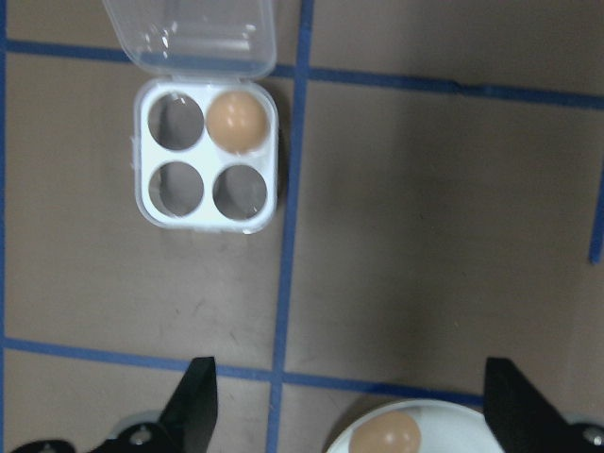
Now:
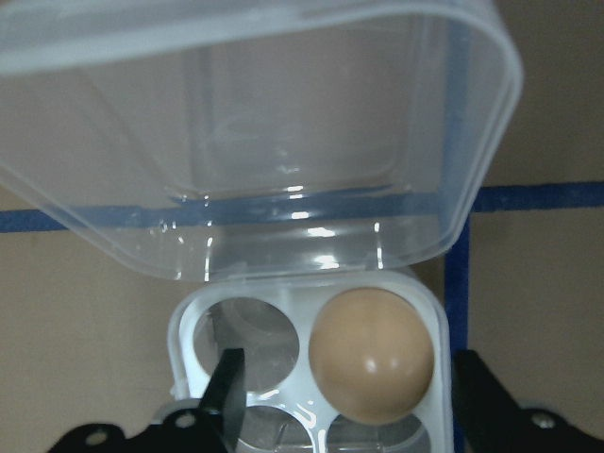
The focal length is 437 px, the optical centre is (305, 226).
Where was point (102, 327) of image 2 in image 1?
[98, 134]
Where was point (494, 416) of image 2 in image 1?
on the gripper
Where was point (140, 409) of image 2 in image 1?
[111, 189]
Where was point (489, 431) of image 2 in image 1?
on the gripper
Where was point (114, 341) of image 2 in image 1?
[104, 144]
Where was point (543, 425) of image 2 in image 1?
on the gripper
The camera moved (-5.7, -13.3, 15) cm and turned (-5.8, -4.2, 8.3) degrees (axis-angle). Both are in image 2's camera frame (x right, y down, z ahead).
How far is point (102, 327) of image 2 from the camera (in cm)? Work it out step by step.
Match in image 1: (98, 134)
Lens distortion: small
With the camera's turn undone = (98, 134) rotated by (5.8, 4.2, -8.3) degrees = (118, 119)
Disparity in y = 119 − 327 = -208 px
Pixels from centre = 119 − 226 = -107 px
Depth = (focal length × move down − pixels from centre × move ahead) / disparity = (437 × (-13.3) − (-107) × 15) / (-208) = (-5812.1 − (-1605)) / (-208) = -4207.1 / (-208) = 20.2 cm
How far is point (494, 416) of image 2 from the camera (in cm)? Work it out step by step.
Match in image 1: it moves with the camera, so can't triangulate
Depth by eye ≈ 10.9 cm
